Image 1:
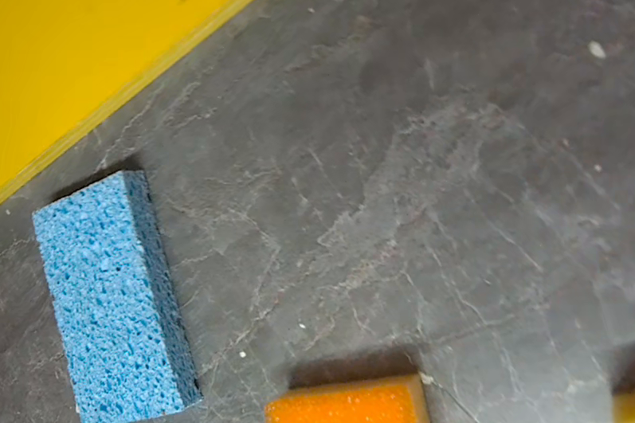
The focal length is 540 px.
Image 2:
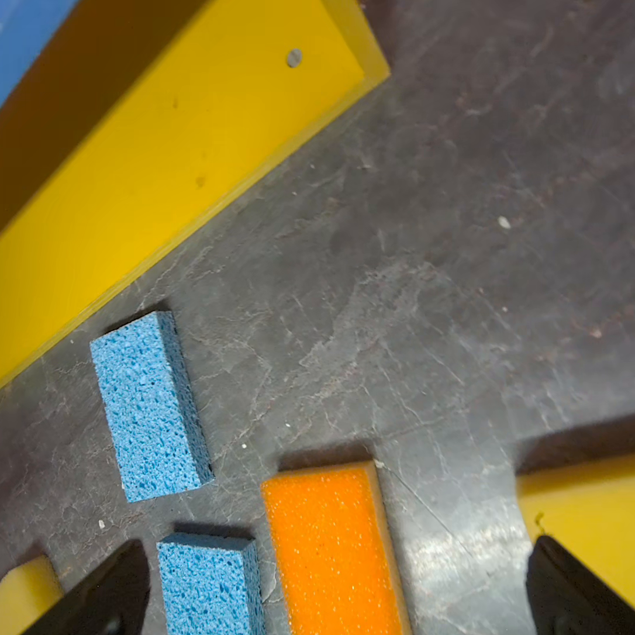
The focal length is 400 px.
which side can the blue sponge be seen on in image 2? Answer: left
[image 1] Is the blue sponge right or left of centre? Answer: left
